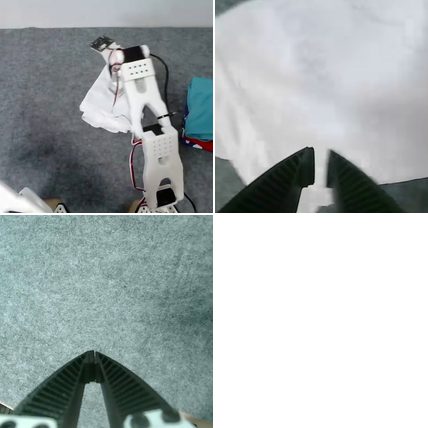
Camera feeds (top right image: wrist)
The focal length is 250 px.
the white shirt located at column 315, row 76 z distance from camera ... 178 mm
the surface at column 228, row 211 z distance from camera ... 85 mm
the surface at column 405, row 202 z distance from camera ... 209 mm
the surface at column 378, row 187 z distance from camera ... 100 mm
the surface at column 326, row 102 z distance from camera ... 184 mm
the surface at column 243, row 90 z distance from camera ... 180 mm
